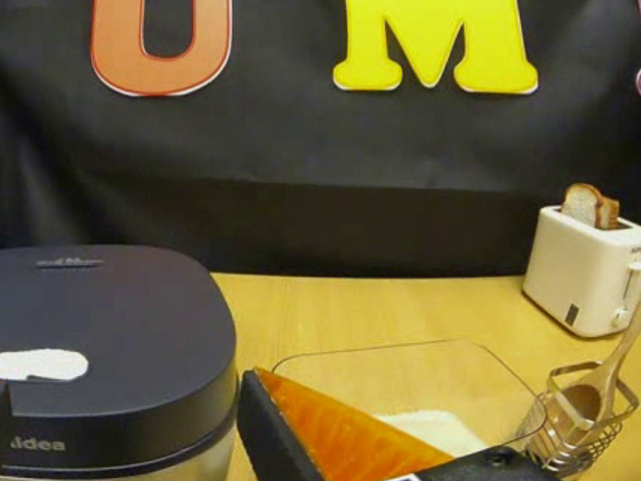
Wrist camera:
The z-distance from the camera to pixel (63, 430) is 169 millimetres.
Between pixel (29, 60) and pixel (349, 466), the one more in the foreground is pixel (349, 466).
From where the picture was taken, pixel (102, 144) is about 737 millimetres away.
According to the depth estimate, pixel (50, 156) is 765 millimetres from the camera.
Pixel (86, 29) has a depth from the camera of 706 millimetres.
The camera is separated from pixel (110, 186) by 764 millimetres.
